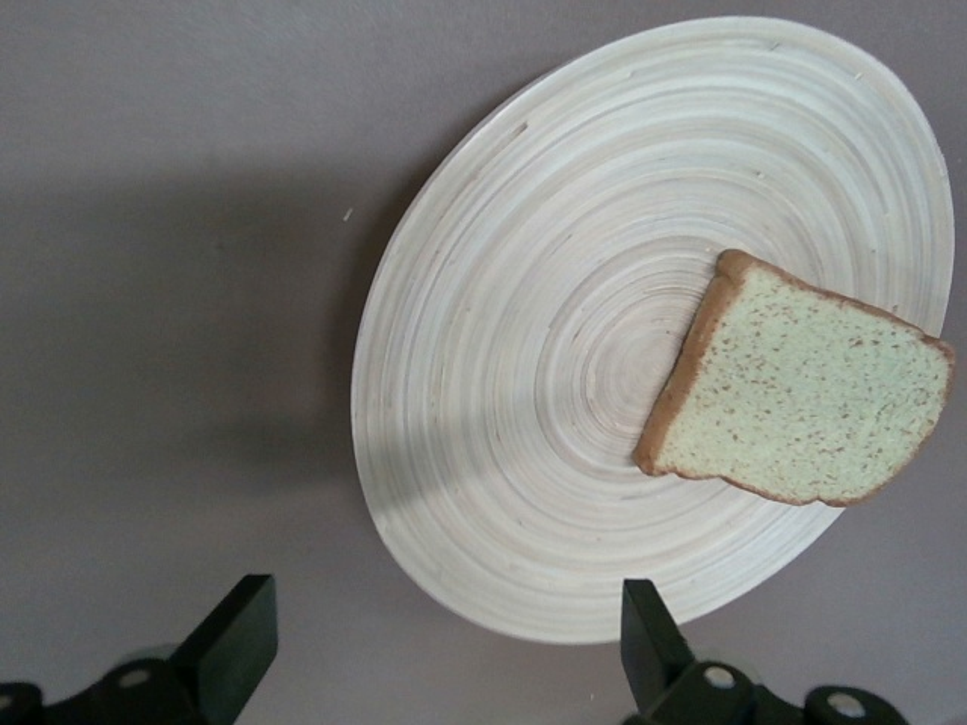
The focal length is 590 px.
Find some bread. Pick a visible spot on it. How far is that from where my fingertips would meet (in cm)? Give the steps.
Where the fingertips would meet: pixel (451, 590), depth ≈ 16.4 cm
Bread: pixel (804, 393), depth ≈ 28.4 cm
Forward = object depth - fingertip depth = 28.4 - 16.4 = 12.0 cm
Right of the fingertips ≈ 16.5 cm
Down from the fingertips ≈ -5.0 cm
Total distance = √(forward² + right² + down²) = √(12.0² + 16.5² + (-5.0)²) = 21.0 cm
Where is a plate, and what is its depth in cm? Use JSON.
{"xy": [546, 271], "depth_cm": 24.5}
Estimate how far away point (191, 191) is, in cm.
21.0
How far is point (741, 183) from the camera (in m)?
0.252
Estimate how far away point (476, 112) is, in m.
0.229
